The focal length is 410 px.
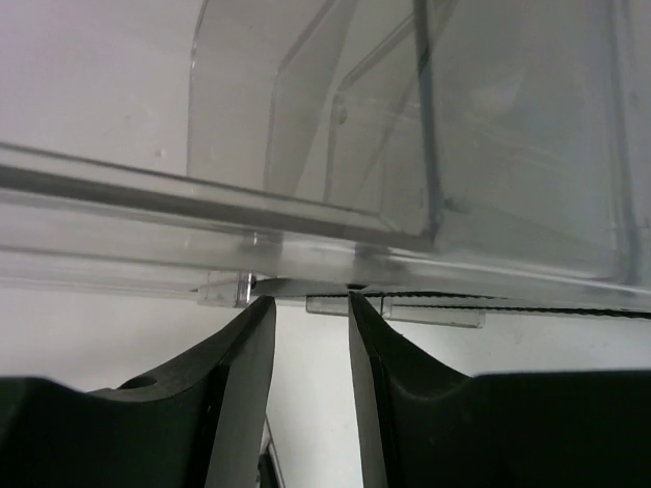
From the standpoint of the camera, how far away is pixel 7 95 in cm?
42.2

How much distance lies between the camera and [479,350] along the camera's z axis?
24.0 cm

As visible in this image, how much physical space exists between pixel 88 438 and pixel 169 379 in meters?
0.036

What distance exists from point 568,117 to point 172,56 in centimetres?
41.1

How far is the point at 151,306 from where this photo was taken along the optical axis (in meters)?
0.601

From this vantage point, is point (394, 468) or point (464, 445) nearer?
point (464, 445)

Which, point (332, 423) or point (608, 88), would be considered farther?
point (332, 423)

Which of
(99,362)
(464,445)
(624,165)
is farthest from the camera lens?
(99,362)

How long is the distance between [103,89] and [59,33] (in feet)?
0.201

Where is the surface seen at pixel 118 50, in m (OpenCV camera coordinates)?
(-0.221, -0.207, 0.438)

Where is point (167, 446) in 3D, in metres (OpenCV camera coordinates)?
(-0.021, 0.027, 0.054)

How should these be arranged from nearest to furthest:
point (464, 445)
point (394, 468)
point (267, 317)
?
point (464, 445), point (394, 468), point (267, 317)

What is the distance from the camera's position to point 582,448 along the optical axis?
3.0 centimetres

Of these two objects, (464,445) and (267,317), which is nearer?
(464,445)

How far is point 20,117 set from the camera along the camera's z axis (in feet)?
1.419

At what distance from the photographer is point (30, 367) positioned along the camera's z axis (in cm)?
56.9

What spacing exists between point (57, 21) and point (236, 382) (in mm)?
482

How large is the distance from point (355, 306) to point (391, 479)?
64mm

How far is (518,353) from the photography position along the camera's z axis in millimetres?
216

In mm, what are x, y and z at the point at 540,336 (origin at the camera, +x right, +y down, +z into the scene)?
(109, 47, 206)

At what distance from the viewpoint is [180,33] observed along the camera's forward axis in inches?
17.65

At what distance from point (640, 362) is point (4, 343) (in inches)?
26.51

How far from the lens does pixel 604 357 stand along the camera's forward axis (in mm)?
178
